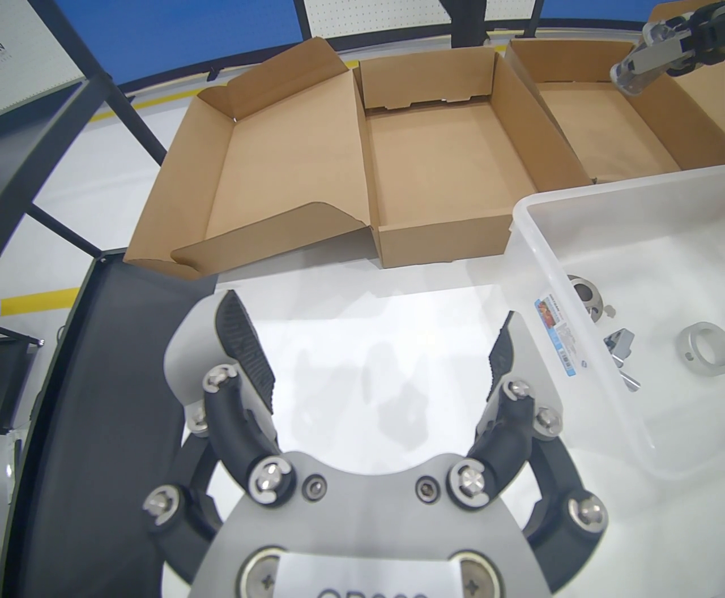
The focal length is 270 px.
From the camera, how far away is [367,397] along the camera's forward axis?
0.25 m

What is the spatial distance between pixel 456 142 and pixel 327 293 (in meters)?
0.29

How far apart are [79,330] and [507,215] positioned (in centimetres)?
78.8

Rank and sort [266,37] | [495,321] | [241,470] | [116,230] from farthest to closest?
1. [266,37]
2. [116,230]
3. [495,321]
4. [241,470]

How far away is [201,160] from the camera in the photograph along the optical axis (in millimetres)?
350

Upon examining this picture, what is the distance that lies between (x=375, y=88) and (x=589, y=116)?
1.079 feet

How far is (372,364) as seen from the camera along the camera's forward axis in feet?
0.86

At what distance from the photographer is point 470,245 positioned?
0.27 m

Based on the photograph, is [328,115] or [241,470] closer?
[241,470]

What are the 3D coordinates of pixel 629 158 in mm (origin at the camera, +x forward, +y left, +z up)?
(339, -371, 195)

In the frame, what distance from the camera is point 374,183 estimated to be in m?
0.35

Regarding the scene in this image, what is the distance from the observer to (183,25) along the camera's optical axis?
53.22 inches

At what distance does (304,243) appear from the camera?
25.9 cm

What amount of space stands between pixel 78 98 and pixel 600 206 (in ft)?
1.84

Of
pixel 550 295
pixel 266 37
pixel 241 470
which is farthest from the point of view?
pixel 266 37

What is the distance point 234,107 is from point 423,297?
0.41m

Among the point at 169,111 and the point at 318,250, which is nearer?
the point at 318,250

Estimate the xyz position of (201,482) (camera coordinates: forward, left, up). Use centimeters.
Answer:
(7.6, 4.6, -5.3)

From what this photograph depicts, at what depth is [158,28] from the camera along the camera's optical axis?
52.59 inches

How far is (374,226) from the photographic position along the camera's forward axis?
0.848ft

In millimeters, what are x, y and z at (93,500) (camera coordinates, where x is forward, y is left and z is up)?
(365, 399, -301)

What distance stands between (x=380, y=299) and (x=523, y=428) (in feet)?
0.72

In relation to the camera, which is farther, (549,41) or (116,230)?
(116,230)
